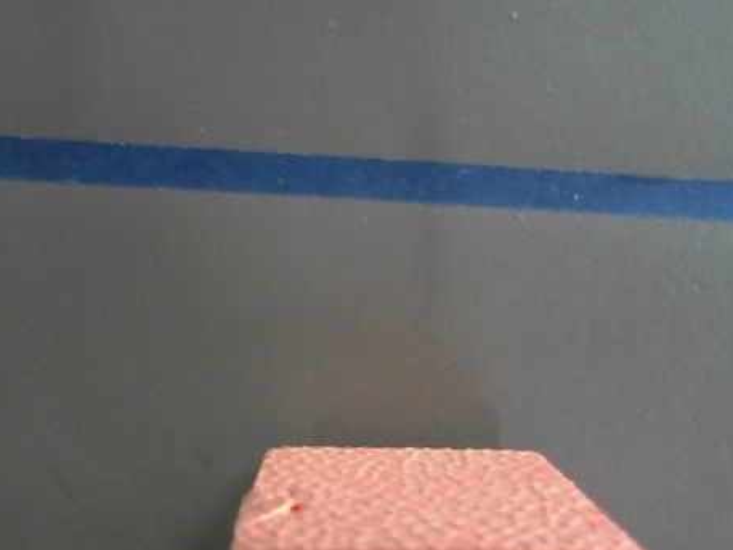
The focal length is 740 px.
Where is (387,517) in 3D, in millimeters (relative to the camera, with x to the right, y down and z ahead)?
(3, 40, 124)

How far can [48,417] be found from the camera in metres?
0.172

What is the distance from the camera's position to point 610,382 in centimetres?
18.0

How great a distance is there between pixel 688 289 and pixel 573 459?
1.95 inches

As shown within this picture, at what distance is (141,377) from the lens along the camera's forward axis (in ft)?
0.569

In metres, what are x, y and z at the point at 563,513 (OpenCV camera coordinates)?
(0.033, 0.041, 0.128)

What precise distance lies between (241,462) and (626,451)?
0.301 ft

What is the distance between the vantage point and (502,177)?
0.585 ft

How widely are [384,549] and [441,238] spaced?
0.276 ft

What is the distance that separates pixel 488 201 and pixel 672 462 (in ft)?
0.253

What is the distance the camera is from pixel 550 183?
0.179 metres

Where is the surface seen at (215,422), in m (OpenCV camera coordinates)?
(-0.035, 0.035, 0.175)

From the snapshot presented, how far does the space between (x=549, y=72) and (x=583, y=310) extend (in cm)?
5.8

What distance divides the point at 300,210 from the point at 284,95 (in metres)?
0.028

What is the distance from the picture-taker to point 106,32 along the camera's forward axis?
0.172 meters

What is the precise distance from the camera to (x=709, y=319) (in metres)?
0.182

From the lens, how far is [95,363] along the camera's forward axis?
0.567 ft

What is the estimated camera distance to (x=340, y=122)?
176mm
